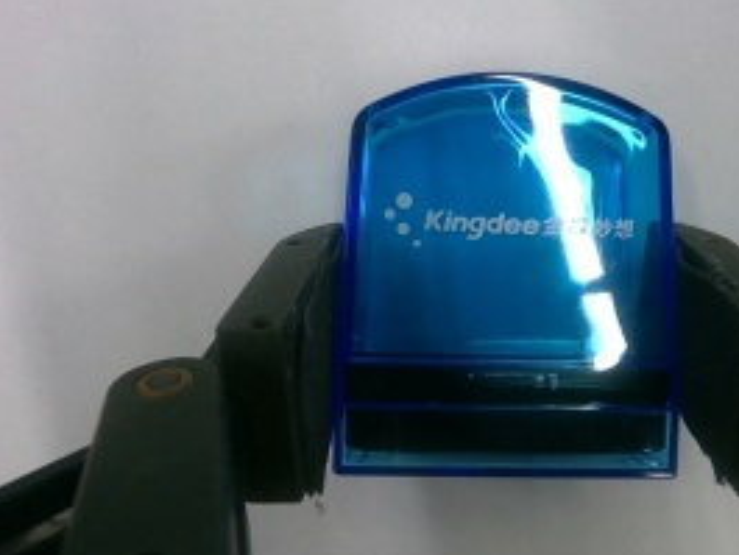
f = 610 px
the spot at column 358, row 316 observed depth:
86 millimeters
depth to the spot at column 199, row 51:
109 millimeters
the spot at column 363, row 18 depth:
106 millimeters
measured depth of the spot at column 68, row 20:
112 millimeters
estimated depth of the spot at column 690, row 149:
100 millimeters
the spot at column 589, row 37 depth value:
102 millimeters
